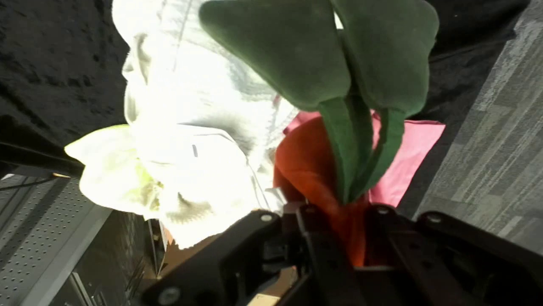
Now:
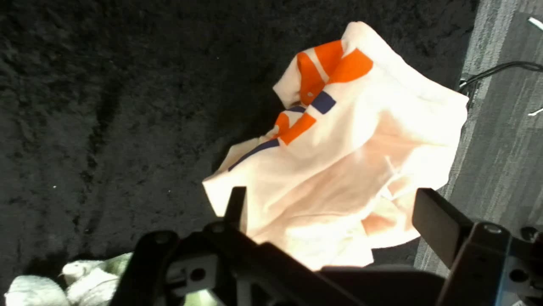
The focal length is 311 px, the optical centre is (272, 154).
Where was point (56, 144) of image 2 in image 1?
out of view
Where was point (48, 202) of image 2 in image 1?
out of view
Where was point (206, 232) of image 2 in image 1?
on the gripper
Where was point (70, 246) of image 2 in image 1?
out of view
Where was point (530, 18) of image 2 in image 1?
out of view
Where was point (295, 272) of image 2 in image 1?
on the gripper
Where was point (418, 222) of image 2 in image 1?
on the gripper
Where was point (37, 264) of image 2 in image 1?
out of view
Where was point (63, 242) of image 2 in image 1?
out of view
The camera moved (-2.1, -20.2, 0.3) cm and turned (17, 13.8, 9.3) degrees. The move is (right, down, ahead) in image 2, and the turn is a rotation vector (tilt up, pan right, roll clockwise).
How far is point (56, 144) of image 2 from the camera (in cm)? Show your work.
Same point in image 1: out of view, so can't triangulate
Estimated depth ~ 24.2 cm
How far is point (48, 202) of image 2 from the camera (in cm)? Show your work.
Same point in image 1: out of view, so can't triangulate
Estimated depth ~ 25.6 cm
